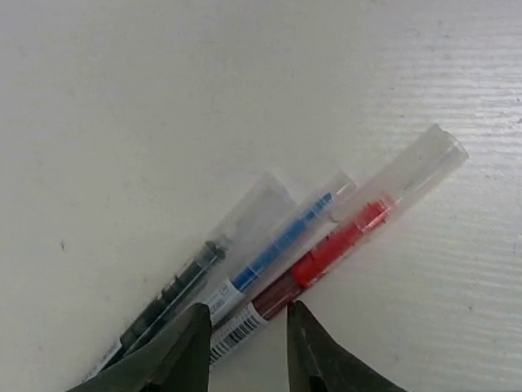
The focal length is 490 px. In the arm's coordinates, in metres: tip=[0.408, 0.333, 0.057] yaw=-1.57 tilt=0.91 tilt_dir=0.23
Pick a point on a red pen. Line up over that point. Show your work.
Red pen: pixel (435, 154)
Spot straight below the gripper: (265, 305)
Offset right in the image: about 0.056 m
Offset up in the image: about 0.049 m
Image right, in the arm's axes = (cos(yaw), sin(yaw)) = (cos(-1.57), sin(-1.57)) = (0.001, -1.000)
Image up, in the arm's axes = (-sin(yaw), cos(yaw)) = (1.000, 0.001)
Move = offset right * image right + offset up * image up = 0.056 * (0.001, -1.000) + 0.049 * (1.000, 0.001) = (0.049, -0.056) m
Target = tip + move = (0.408, 0.333) + (0.049, -0.056) = (0.457, 0.277) m
Distance to move = sqrt(0.049^2 + (-0.056)^2) = 0.074 m
Lined up already (within 0.02 m)? 0.074 >= 0.02, so no
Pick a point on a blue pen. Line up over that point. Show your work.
Blue pen: pixel (294, 233)
Spot straight below the gripper: (265, 305)
Offset right in the image: about 0.010 m
Offset up in the image: about 0.025 m
Image right, in the arm's axes = (cos(yaw), sin(yaw)) = (cos(-1.57), sin(-1.57)) = (0.001, -1.000)
Image up, in the arm's axes = (-sin(yaw), cos(yaw)) = (1.000, 0.001)
Move = offset right * image right + offset up * image up = 0.010 * (0.001, -1.000) + 0.025 * (1.000, 0.001) = (0.025, -0.010) m
Target = tip + move = (0.408, 0.333) + (0.025, -0.010) = (0.433, 0.323) m
Distance to move = sqrt(0.025^2 + (-0.010)^2) = 0.027 m
Lined up already (within 0.02 m)? 0.027 >= 0.02, so no
